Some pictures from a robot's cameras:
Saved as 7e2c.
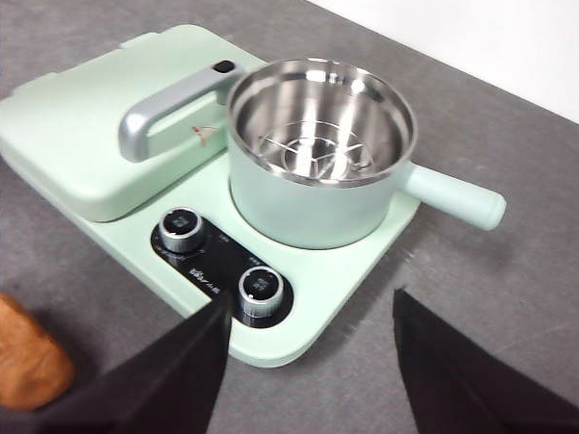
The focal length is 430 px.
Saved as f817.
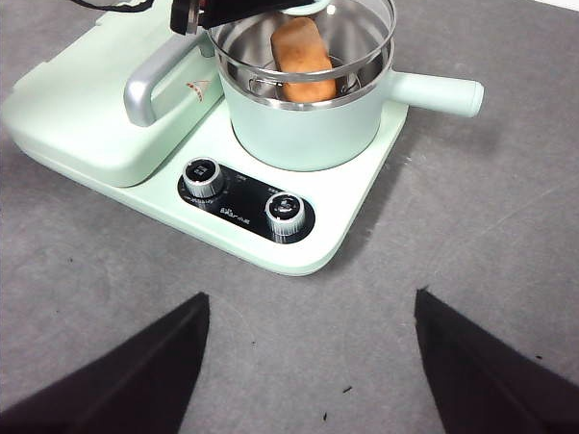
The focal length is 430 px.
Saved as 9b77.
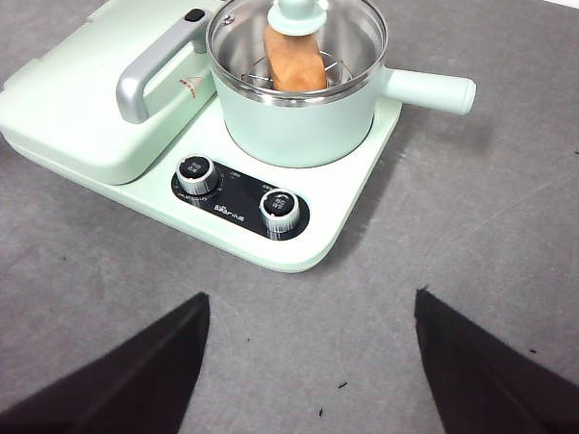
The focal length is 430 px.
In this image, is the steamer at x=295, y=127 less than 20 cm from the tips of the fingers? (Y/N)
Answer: N
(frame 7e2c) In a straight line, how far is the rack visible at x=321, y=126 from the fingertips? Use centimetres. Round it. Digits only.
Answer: 30
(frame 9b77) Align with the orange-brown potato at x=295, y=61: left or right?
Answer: left
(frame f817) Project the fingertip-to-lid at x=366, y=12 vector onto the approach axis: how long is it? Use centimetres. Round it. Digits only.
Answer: 32
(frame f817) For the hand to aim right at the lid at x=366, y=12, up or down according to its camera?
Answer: up
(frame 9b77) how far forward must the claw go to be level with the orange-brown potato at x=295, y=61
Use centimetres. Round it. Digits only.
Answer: 29
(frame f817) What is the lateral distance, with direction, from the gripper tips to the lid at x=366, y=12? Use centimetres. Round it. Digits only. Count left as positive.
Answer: -5
